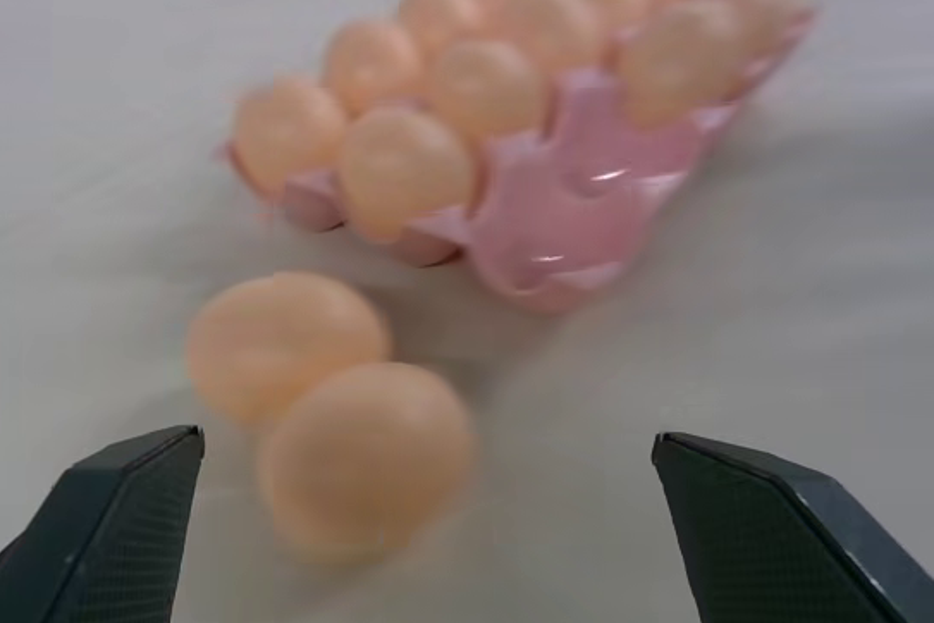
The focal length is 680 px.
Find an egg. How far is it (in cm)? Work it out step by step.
Position in the image: (367, 458)
Edges: (316, 389), (416, 531)
Size in pixels = sqrt((416 - 316)**2 + (531 - 389)**2) = 174 px
Real size ~ 3.4 cm
Depth = focal length * real size / size in pixels = 680 * 3.4 / 174 = 13.3 cm
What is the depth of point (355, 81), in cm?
20.1
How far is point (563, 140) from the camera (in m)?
0.19
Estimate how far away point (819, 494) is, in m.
0.07
